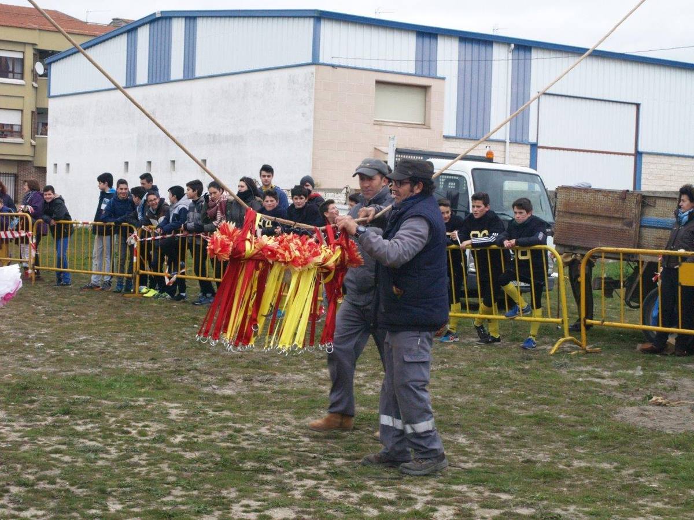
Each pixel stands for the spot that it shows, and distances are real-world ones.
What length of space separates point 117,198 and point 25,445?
9716 millimetres

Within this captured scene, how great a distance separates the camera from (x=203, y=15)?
3006 centimetres

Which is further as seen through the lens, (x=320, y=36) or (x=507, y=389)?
(x=320, y=36)

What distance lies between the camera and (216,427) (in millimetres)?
6730

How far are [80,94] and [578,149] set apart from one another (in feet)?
62.9

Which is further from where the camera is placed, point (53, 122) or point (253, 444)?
point (53, 122)

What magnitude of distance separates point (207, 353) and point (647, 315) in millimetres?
4755

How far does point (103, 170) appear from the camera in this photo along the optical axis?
3569 cm

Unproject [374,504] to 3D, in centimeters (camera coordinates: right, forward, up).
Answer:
(14, 508, -127)

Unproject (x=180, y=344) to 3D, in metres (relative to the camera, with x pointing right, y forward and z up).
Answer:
(-1.77, 10.42, -0.90)

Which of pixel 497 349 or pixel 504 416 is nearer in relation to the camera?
pixel 504 416

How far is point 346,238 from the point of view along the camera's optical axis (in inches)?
247

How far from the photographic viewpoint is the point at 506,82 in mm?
29156

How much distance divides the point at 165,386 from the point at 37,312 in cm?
528

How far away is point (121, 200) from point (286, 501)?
11.0 m

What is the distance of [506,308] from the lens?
442 inches

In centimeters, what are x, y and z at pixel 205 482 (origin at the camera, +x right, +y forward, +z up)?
(-78, 538, -122)

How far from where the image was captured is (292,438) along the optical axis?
6.49 m

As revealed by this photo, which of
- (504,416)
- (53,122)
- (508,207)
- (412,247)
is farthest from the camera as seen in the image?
(53,122)

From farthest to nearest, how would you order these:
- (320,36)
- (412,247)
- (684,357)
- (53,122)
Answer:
1. (53,122)
2. (320,36)
3. (684,357)
4. (412,247)

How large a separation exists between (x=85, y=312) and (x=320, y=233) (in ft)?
23.5

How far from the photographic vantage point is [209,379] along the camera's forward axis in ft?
27.9

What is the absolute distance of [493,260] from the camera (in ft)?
36.5
